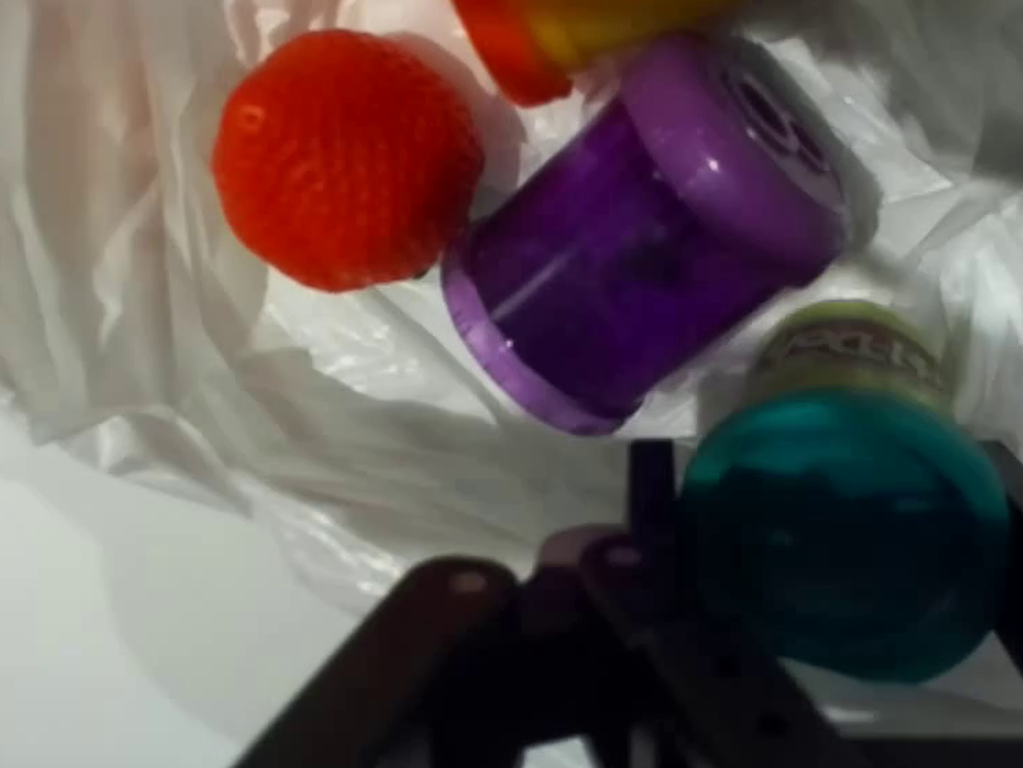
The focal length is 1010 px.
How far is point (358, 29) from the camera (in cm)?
18.3
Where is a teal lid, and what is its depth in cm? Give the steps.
Location: (842, 497)
Edge pixels: (684, 491), (1004, 565)
Span in pixels = √((1004 - 684)² + (565 - 491)²) = 328 px
Real span ≈ 4.6 cm
Distance from the camera = focal length · real span / span in pixels = 1010 · 4.6 / 328 = 14.2 cm
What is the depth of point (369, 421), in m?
0.202
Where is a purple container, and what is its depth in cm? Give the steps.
Location: (682, 215)
Edge pixels: (505, 390), (786, 108)
Span in pixels = √((786 - 505)² + (390 - 108)²) = 398 px
Real span ≈ 6.4 cm
Distance from the camera = focal length · real span / span in pixels = 1010 · 6.4 / 398 = 16.2 cm
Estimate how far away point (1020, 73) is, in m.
0.165
